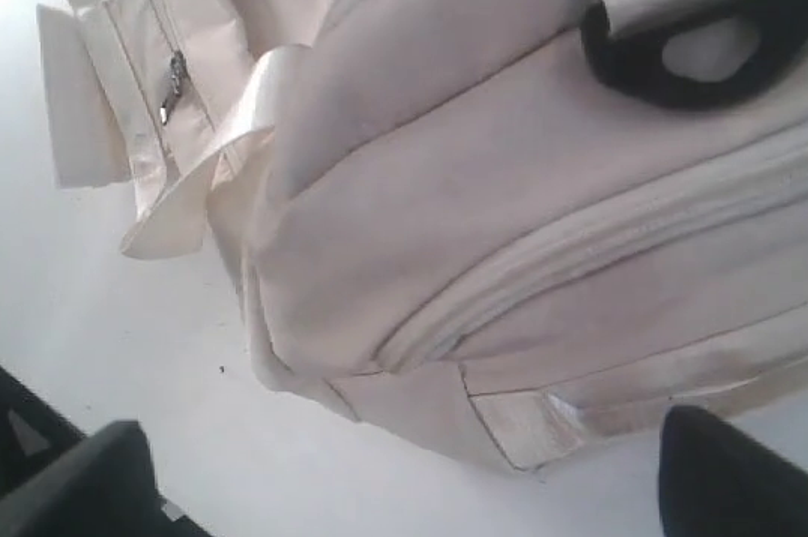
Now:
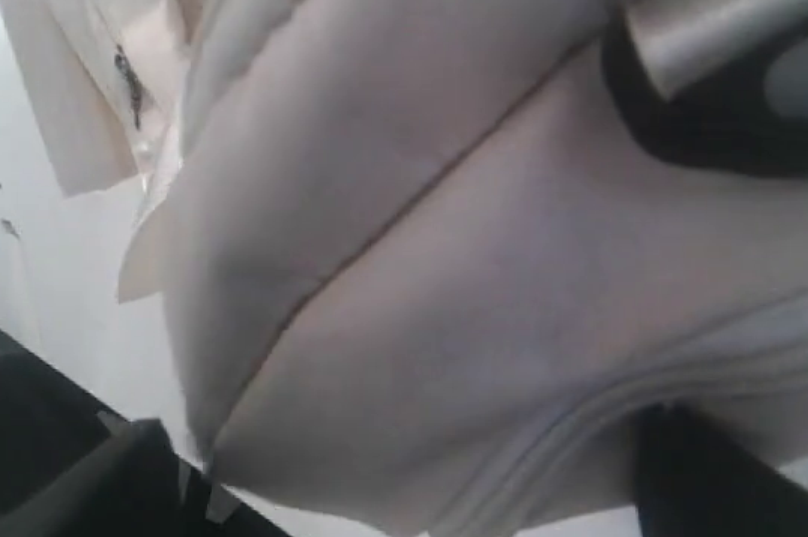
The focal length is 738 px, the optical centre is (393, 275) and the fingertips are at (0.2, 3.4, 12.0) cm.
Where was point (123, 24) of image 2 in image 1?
[188, 36]
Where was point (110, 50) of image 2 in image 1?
[164, 55]
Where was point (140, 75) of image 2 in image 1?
[193, 75]
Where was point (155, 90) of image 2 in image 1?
[203, 87]
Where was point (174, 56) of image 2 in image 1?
[236, 60]
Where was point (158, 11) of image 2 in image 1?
[228, 28]
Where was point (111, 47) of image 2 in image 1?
[167, 53]
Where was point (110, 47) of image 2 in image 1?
[165, 53]
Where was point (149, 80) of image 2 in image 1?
[200, 79]
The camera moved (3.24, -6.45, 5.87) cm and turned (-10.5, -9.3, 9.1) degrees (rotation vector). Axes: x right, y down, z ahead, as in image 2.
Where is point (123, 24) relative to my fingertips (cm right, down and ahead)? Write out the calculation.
Same point in image 1: (188, 36)
Lens distortion: small
Without the rotation = (188, 36) rotated by (10.5, 9.3, -9.1) degrees = (255, -84)
Shift in x = 255 - 123 = 132 px
Pixels from centre = 255 - 393 = -138 px
Depth = (focal length * move right - pixels from centre * move ahead) / shift = (738 * 3.24 - (-138) * 5.87) / 132 = (2391.12 - (-810.06)) / 132 = 3201.18 / 132 = 24.3 cm
Right of the camera ≈ -8.7 cm
Down from the camera ≈ -8.1 cm
From the fingertips = (right, down, depth) - fingertips = (-8.7, -8.1, 24.3) - (0.2, 3.4, 12.0) = (-8.9, -11.5, 12.3) cm
Would closing now pinch that exact spot? no
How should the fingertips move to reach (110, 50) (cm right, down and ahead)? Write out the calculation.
Same point in image 1: (164, 55)
Lens distortion: small
Without the rotation = (164, 55) rotated by (10.5, 9.3, -9.1) degrees = (236, -57)
Shift in x = 236 - 110 = 126 px
Pixels from centre = 236 - 393 = -157 px
Depth = (focal length * move right - pixels from centre * move ahead) / shift = (738 * 3.24 - (-157) * 5.87) / 126 = (2391.12 - (-921.59)) / 126 = 3312.71 / 126 = 26.3 cm
Right of the camera = (x - centre x) * depth / focal length = (110 - 393) * 26.3 / 738 = -10.1 cm
Down from the camera = (y - centre y) * depth / focal length = (50 - 275) * 26.3 / 738 = -8.0 cm
From the fingertips = (right, down, depth) - fingertips = (-10.1, -8.0, 26.3) - (0.2, 3.4, 12.0) = (-10.3, -11.4, 14.3) cm
Would closing now pinch that exact spot? no
